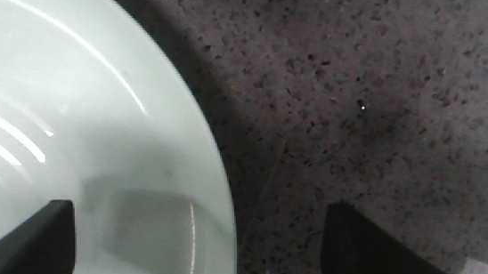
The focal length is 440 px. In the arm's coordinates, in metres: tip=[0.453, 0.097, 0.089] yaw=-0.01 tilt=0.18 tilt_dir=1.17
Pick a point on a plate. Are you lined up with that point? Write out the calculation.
Plate: at (49, 98)
Spot straight below the gripper: (196, 204)
Error right in the picture ≈ -0.045 m
Error up in the picture ≈ 0.032 m
Picture right, in the arm's axes = (cos(yaw), sin(yaw)) = (cos(-0.01), sin(-0.01)) = (1.000, -0.010)
Picture up, in the arm's axes = (-sin(yaw), cos(yaw)) = (0.010, 1.000)
Move = error right × picture right + error up × picture up = -0.045 × (1.000, -0.010) + 0.032 × (0.010, 1.000) = (-0.045, 0.032) m
New position = tip + move = (0.453, 0.097) + (-0.045, 0.032) = (0.408, 0.129) m
Distance to move = √((-0.045)² + 0.032²) = 0.055 m
Lined up (within 0.02 m)? 0.055 ≥ 0.02, so no
